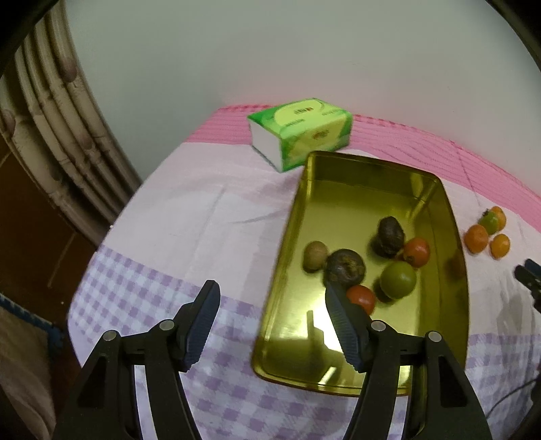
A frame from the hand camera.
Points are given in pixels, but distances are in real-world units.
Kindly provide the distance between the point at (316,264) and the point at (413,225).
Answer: approx. 13.9 cm
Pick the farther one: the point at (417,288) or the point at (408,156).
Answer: the point at (408,156)
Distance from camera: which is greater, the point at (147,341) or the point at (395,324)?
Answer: the point at (395,324)
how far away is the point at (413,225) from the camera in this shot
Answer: approx. 21.2 cm
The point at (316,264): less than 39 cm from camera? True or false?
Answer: true
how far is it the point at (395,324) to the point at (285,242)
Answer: approx. 13.2 cm
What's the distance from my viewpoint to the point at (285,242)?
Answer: approx. 17.1 cm
